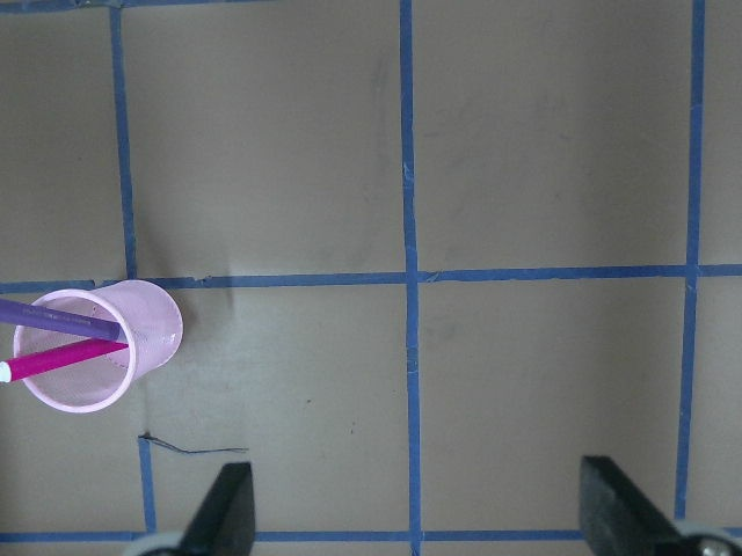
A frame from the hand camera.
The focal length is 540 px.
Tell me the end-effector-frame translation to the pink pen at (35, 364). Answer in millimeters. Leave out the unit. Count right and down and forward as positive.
[-251, 28, 217]
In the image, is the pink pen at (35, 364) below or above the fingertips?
above
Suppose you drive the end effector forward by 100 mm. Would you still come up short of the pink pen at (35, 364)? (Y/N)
Y
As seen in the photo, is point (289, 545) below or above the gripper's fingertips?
below
